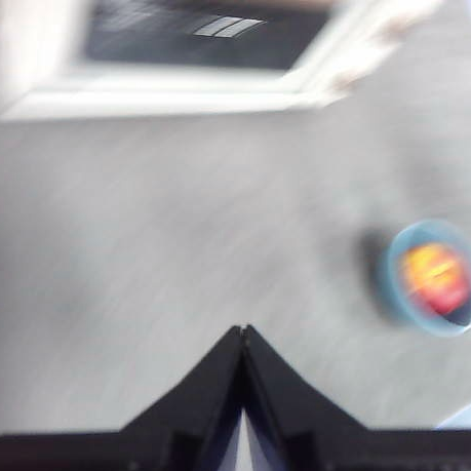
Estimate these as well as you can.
Prompt: Distance from the end of the fingers to the blue bowl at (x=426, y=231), please. Give it in inches. Leave out the unit.
Response: 17.4

